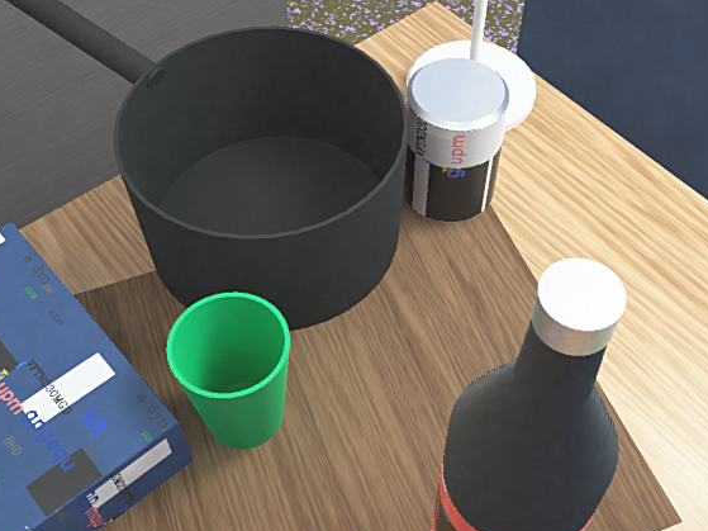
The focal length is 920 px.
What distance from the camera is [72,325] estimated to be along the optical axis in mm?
598

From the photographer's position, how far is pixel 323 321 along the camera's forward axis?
66.4 centimetres

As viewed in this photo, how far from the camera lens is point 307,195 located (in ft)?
2.40

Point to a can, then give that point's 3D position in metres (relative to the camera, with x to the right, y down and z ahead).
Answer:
[454, 138], at (0.070, -0.088, 0.637)

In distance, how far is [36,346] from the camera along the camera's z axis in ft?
1.93

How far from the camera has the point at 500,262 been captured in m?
0.69

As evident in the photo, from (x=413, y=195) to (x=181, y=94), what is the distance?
0.632ft

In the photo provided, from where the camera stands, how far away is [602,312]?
1.019 ft

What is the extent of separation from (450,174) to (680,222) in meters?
0.20

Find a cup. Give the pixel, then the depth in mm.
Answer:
[233,361], 615 mm

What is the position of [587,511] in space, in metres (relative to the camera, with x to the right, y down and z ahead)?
(0.101, 0.106, 0.395)

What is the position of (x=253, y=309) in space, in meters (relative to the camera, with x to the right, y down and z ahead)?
(-0.062, 0.028, 0.573)

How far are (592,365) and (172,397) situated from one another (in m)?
0.37

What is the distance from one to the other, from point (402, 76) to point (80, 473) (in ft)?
1.48

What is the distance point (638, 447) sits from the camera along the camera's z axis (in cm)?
60.5

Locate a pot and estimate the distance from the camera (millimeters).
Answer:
[250,157], 754 millimeters

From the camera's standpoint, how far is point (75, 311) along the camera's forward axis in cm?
60.5

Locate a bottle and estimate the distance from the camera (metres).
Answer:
[532, 439], 0.365 metres
